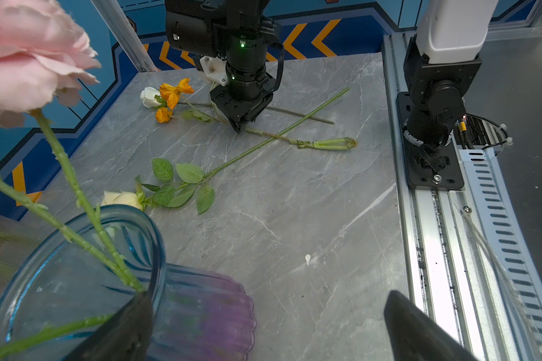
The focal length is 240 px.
Operator: how far ahead along the gripper direction is the vase @ (63, 287)
Give it in mm. No need to be exact. Leave out the unit.
Robot: 48
Operator: Does the vase @ (63, 287) appear on the right-hand side relative to the gripper?
Robot: No.
